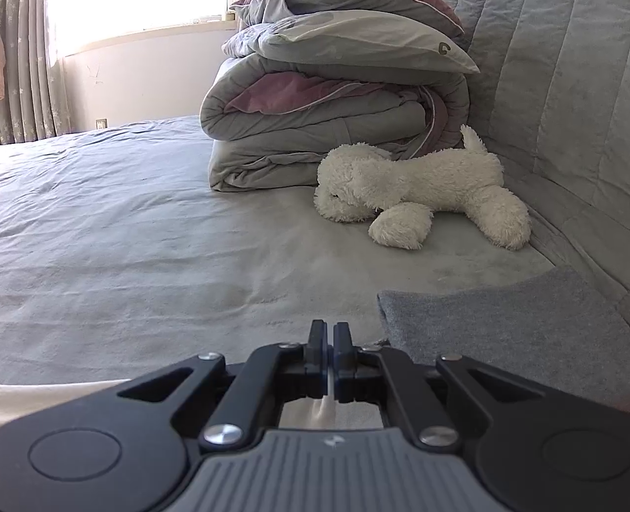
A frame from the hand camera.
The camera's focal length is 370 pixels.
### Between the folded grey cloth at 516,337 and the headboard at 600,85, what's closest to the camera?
folded grey cloth

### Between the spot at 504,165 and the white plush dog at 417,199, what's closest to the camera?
white plush dog at 417,199

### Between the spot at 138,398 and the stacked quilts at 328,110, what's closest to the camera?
spot at 138,398

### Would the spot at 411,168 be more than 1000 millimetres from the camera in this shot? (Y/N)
N

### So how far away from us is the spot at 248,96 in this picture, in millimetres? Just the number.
605

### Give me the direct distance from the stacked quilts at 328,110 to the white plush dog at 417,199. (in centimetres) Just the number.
25.9

